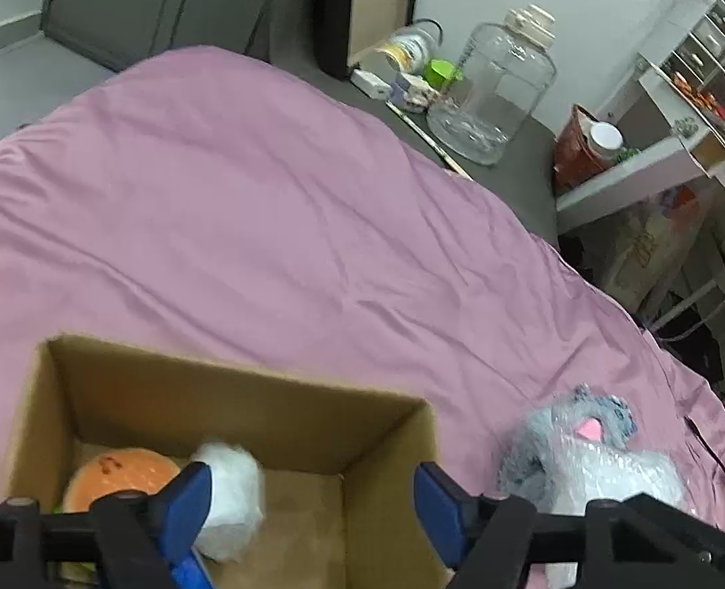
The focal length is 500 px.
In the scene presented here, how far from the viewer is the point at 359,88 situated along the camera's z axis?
63.9 cm

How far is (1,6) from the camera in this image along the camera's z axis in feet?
3.02

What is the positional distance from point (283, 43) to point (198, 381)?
0.53m

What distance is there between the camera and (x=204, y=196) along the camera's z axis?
33.9cm

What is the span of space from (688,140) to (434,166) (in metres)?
0.28

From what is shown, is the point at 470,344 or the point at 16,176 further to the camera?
the point at 470,344

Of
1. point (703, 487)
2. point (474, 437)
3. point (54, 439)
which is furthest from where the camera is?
point (703, 487)

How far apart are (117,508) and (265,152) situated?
13.74 inches

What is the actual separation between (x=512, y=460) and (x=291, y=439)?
0.17m

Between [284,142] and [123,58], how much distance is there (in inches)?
40.77

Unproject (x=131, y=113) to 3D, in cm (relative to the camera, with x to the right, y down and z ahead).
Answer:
(-18.2, -15.2, 35.6)

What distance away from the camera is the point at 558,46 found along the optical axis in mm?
800

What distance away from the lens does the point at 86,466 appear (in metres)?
0.18

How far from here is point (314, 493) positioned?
0.24 metres

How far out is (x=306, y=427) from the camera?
0.677 feet

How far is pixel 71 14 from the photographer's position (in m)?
1.07

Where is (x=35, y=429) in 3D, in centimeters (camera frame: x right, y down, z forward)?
(-11.1, 4.4, 13.9)

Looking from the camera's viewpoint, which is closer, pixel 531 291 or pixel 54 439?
pixel 54 439

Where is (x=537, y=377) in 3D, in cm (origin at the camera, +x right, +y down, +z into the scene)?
(14.4, 6.4, 38.8)

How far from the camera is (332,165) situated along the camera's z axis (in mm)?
422

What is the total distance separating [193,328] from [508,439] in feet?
0.74

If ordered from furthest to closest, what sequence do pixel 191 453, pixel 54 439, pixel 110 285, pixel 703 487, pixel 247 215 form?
pixel 703 487, pixel 247 215, pixel 110 285, pixel 191 453, pixel 54 439

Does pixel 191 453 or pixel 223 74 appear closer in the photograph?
pixel 191 453
